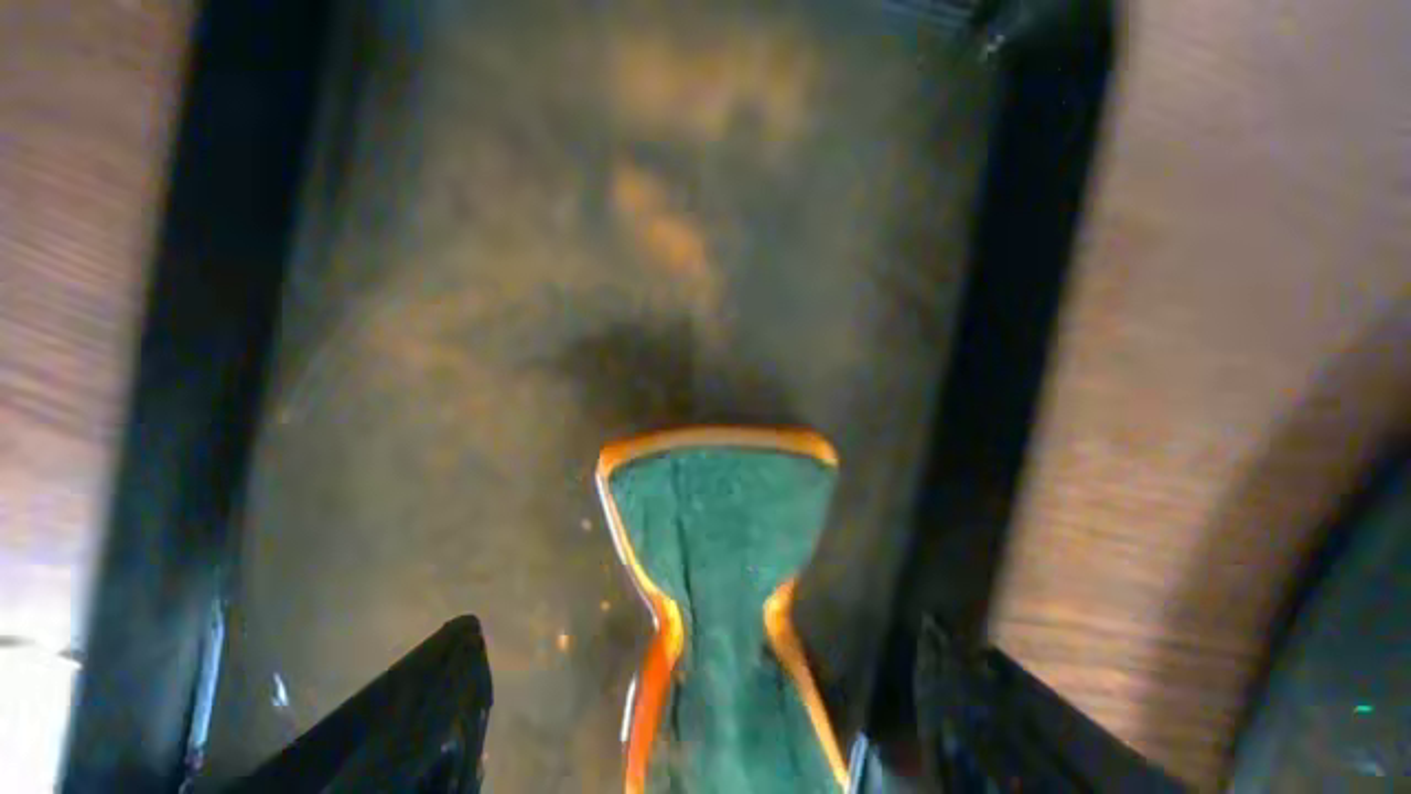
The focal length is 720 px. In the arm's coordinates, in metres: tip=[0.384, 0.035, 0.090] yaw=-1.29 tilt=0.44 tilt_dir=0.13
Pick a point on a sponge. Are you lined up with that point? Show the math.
Sponge: pixel (717, 550)
Spot straight below the gripper: (683, 546)
Offset right in the image: about 0.008 m
Offset up in the image: about -0.001 m
Image right, in the arm's axes = (cos(yaw), sin(yaw)) = (cos(-1.29), sin(-1.29)) = (0.277, -0.961)
Image up, in the arm's axes = (-sin(yaw), cos(yaw)) = (0.961, 0.277)
Move = offset right * image right + offset up * image up = 0.008 * (0.277, -0.961) + (-0.001) * (0.961, 0.277) = (0.001, -0.008) m
Target = tip + move = (0.384, 0.035) + (0.001, -0.008) = (0.385, 0.027) m
Length of the move = sqrt(0.001^2 + (-0.008)^2) = 0.008 m
Lined up (within 0.02 m)? 0.008 < 0.02, so yes
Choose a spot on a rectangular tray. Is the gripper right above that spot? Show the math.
Rectangular tray: pixel (442, 331)
Spot straight below the gripper: (683, 546)
Offset right in the image: about -0.060 m
Offset up in the image: about 0.048 m
Image right, in the arm's axes = (cos(yaw), sin(yaw)) = (cos(-1.29), sin(-1.29)) = (0.277, -0.961)
Image up, in the arm's axes = (-sin(yaw), cos(yaw)) = (0.961, 0.277)
Move = offset right * image right + offset up * image up = -0.060 * (0.277, -0.961) + 0.048 * (0.961, 0.277) = (0.030, 0.071) m
Target = tip + move = (0.384, 0.035) + (0.030, 0.071) = (0.414, 0.106) m
Length of the move = sqrt(0.030^2 + 0.071^2) = 0.077 m
Lined up (within 0.02 m)? 0.077 >= 0.02, so no
